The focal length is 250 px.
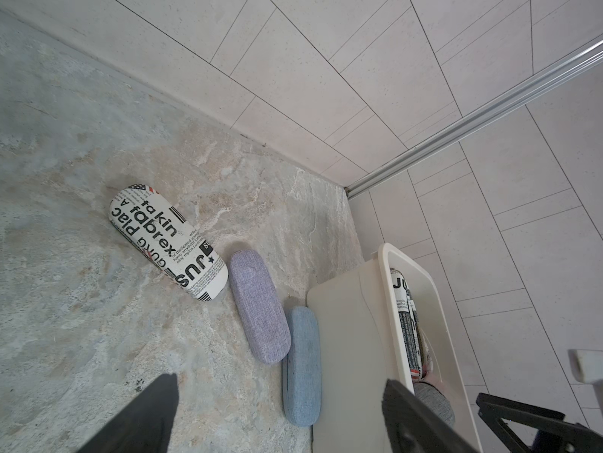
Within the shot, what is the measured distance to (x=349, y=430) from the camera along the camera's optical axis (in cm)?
34.8

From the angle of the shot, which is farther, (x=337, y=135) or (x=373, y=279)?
(x=337, y=135)

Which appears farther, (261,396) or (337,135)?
(337,135)

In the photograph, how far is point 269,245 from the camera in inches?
17.83

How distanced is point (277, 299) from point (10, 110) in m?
0.365

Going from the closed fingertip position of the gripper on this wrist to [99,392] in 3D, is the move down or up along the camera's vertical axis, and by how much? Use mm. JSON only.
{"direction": "down", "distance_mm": 88}

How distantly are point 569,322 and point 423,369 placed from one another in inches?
12.28

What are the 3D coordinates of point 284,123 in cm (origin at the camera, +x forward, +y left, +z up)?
(54.0, 3.8, 20.2)

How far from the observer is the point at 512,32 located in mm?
486

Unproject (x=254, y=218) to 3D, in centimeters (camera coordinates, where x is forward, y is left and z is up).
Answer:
(44.9, 8.6, 1.1)

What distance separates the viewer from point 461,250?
0.636 meters

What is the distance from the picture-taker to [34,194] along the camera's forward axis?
22.9 centimetres

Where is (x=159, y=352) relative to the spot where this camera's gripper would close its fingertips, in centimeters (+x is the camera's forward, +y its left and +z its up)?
(16.7, 14.9, -7.4)

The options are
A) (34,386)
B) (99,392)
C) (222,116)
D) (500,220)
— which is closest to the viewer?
(34,386)

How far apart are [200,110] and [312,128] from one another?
0.238 m

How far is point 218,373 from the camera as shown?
0.986 ft

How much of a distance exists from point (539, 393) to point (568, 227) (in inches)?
11.96

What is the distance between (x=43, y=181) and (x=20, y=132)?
5.1 centimetres

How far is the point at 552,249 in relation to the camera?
0.538 metres

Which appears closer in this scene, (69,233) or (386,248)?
(69,233)

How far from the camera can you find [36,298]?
0.204m

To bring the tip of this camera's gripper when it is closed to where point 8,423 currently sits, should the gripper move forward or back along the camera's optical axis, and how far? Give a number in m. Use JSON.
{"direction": "forward", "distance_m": 0.075}

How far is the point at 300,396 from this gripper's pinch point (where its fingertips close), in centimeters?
31.4

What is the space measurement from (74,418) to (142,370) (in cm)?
5.9

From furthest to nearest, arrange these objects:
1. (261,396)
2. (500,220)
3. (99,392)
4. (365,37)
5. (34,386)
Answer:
(500,220) → (365,37) → (261,396) → (99,392) → (34,386)

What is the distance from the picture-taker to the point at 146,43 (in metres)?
0.354

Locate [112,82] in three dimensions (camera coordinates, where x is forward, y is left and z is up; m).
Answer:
(0.334, 0.259, 0.184)
